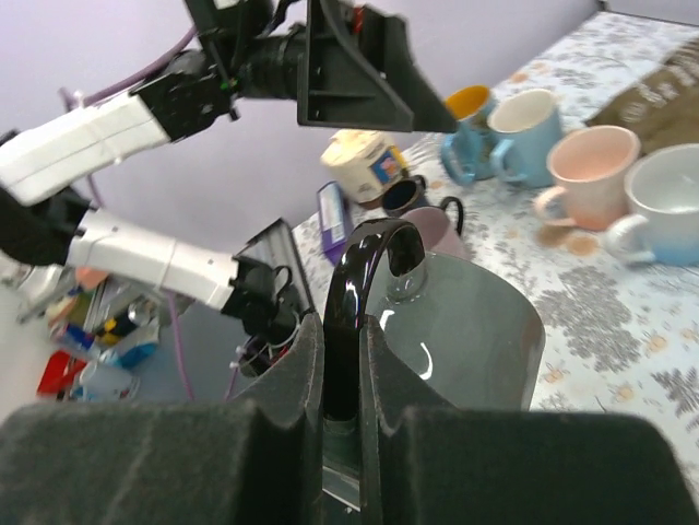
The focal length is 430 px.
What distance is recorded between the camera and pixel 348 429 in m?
0.124

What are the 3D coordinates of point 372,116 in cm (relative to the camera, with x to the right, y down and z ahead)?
(1.7, -10.8, 30.6)

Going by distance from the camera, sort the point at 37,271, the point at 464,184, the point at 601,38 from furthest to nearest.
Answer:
the point at 37,271 > the point at 601,38 > the point at 464,184

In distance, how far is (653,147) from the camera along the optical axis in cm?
49.9

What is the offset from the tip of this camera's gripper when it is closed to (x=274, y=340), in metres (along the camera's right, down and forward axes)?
(-0.111, 0.091, 0.495)

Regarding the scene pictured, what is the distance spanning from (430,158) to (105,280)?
0.949 meters

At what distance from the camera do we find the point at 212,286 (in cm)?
56.1

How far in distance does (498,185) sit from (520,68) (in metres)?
0.312

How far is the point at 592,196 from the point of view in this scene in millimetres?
459

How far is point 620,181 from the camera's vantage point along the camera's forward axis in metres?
0.442

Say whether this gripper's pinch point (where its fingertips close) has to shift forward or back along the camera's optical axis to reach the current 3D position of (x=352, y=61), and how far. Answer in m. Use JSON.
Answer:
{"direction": "forward", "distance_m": 0.153}

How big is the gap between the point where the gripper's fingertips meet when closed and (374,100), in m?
0.207

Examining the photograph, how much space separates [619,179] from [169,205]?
2.426ft

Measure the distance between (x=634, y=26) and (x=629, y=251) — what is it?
0.498 metres

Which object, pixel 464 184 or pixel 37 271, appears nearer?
pixel 464 184

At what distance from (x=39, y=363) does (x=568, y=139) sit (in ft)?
9.884

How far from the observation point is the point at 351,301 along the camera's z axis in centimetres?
12.8

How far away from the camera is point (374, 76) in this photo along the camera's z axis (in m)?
0.296

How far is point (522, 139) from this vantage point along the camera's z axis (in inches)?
20.58

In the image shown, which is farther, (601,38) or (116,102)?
(601,38)

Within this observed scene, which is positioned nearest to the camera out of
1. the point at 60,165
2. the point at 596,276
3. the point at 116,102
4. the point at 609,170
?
the point at 116,102

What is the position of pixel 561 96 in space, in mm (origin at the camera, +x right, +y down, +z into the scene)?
(343, -275, 688)

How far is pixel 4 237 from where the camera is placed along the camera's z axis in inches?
17.85

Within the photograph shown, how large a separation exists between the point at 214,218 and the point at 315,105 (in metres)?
0.608

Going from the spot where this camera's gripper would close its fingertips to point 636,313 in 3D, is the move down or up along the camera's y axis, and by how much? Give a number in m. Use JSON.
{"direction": "down", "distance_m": 0.027}

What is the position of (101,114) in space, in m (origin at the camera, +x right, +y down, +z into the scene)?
(-0.230, -0.141, 0.392)
